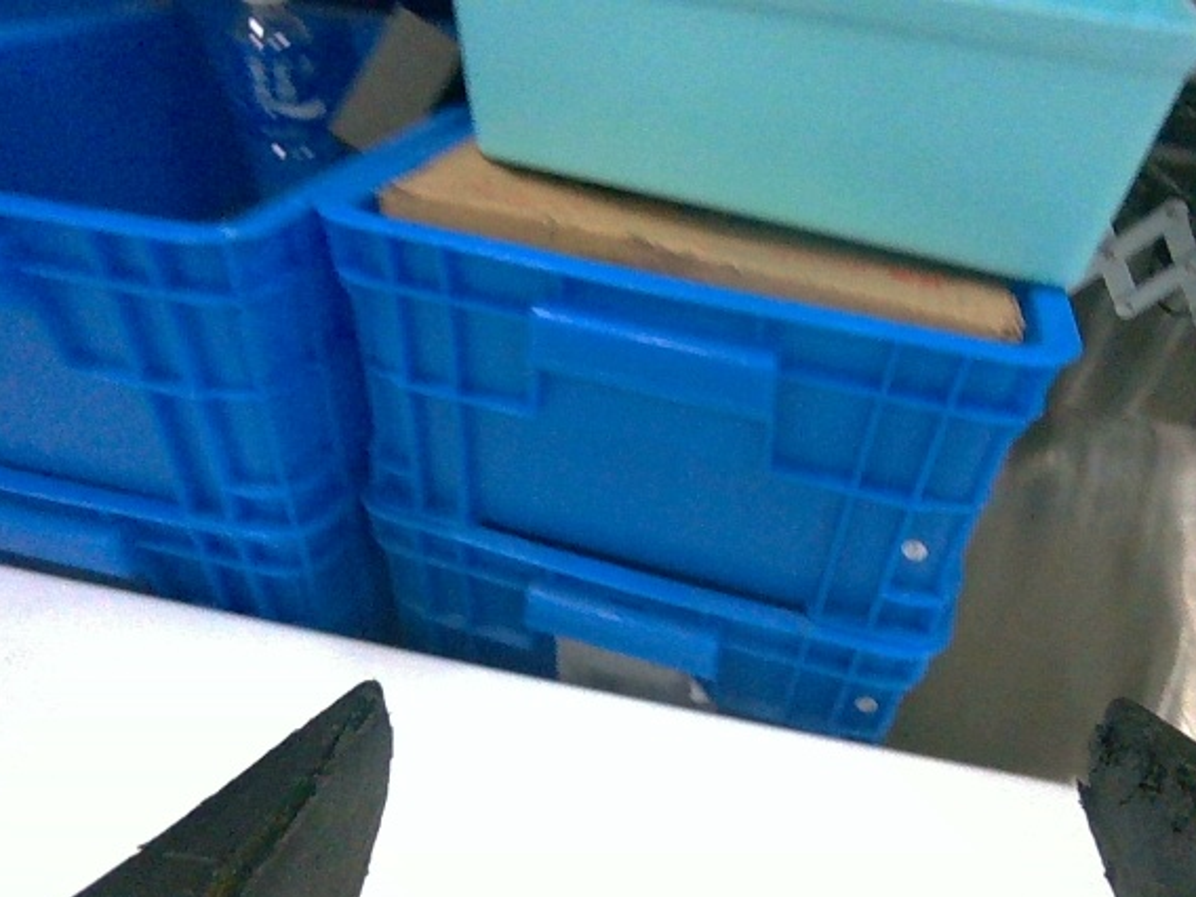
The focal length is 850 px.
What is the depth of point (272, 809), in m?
0.076
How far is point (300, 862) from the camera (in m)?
0.081
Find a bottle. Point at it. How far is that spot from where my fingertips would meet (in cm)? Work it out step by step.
Where the fingertips would meet: pixel (739, 712), depth ≈ 10.1 cm
Bottle: pixel (293, 146), depth ≈ 65.7 cm
Ahead = object depth - fingertip depth = 65.7 - 10.1 = 55.6 cm
Right of the fingertips ≈ -29.8 cm
Down from the fingertips ≈ -31.6 cm
Distance = √(ahead² + right² + down²) = √(55.6² + (-29.8)² + (-31.6)²) = 70.6 cm
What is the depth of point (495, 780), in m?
0.395
